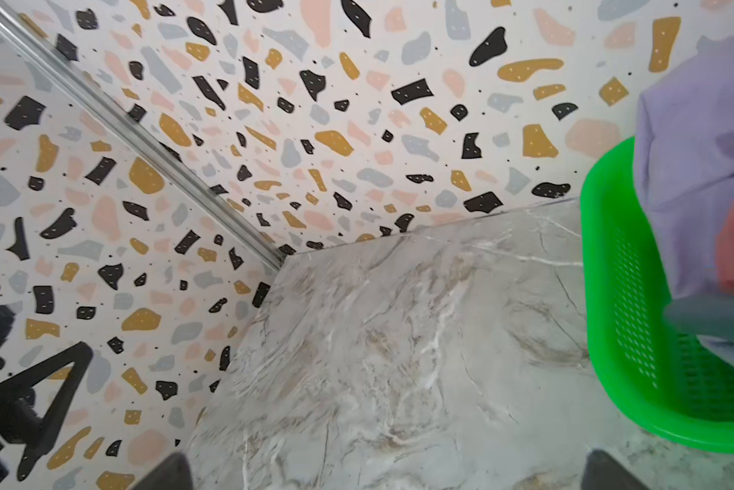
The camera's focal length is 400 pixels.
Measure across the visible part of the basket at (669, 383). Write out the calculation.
Actual size ≈ 20.6 cm
Edge pixels: (581, 196), (720, 451)
Size in the image = √((720 - 581)² + (451 - 196)²) = 290 px
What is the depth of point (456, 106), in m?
0.493
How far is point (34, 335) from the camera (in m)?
0.616
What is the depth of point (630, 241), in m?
0.368
